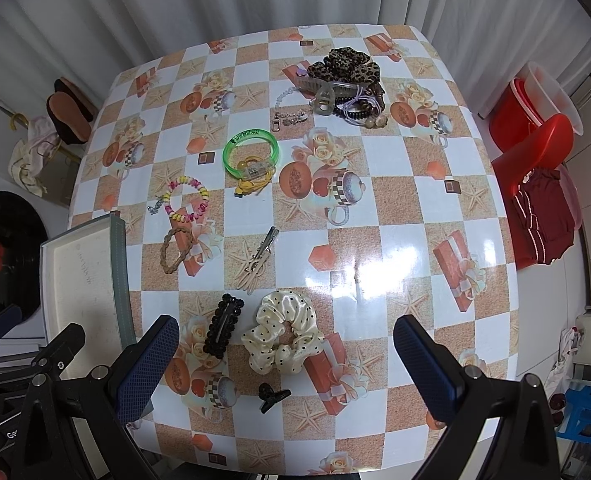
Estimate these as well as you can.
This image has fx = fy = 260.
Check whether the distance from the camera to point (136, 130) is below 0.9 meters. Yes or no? yes
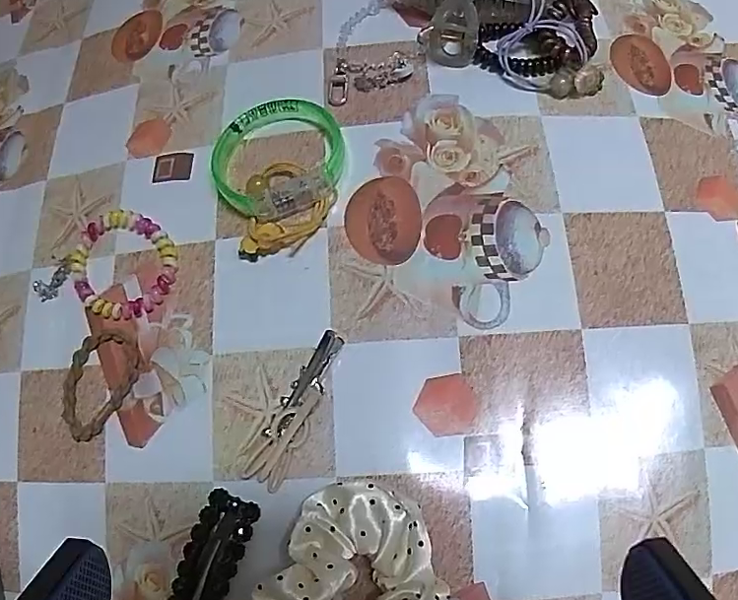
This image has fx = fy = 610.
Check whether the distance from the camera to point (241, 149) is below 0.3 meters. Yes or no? no
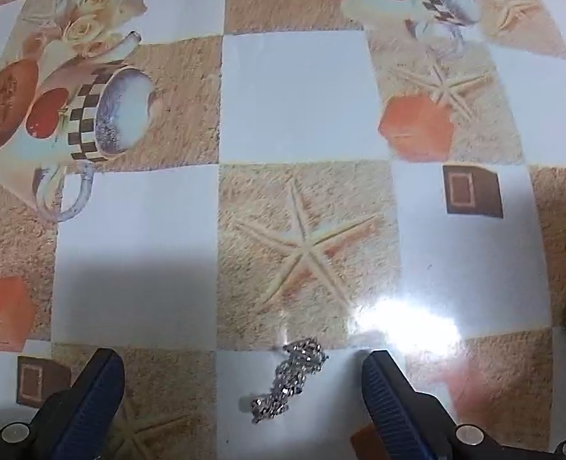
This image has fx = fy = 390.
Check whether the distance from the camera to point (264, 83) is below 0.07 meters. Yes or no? no
